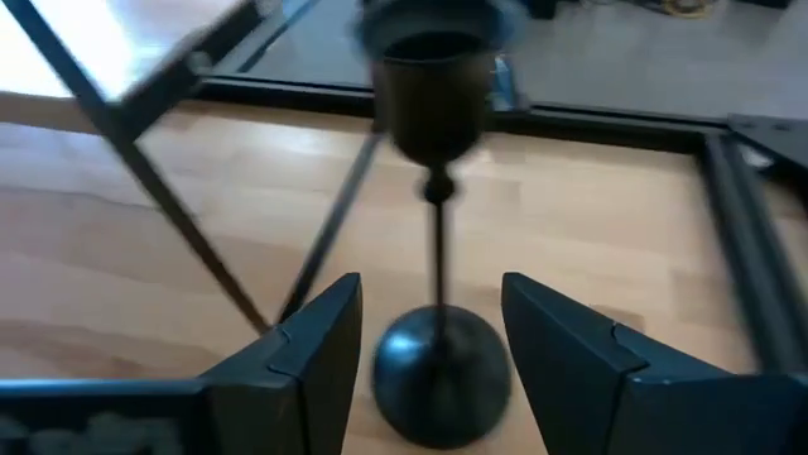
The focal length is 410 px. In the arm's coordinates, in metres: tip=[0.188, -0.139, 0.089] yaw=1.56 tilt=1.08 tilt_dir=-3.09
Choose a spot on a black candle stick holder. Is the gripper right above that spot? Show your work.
Black candle stick holder: pixel (433, 76)
Spot straight below the gripper: (449, 412)
Offset right in the image ~ 0.001 m
Offset up in the image ~ 0.011 m
Image right, in the arm's axes = (cos(yaw), sin(yaw)) = (cos(1.56), sin(1.56)) = (0.011, 1.000)
Image up, in the arm's axes = (-sin(yaw), cos(yaw)) = (-1.000, 0.011)
Move = offset right * image right + offset up * image up = 0.001 * (0.011, 1.000) + 0.011 * (-1.000, 0.011) = (-0.011, 0.001) m
New position = tip + move = (0.188, -0.139) + (-0.011, 0.001) = (0.177, -0.138) m
Length of the move = sqrt((-0.011)**2 + 0.001**2) = 0.011 m
Lined up (within 0.02 m)? 0.011 < 0.02, so yes
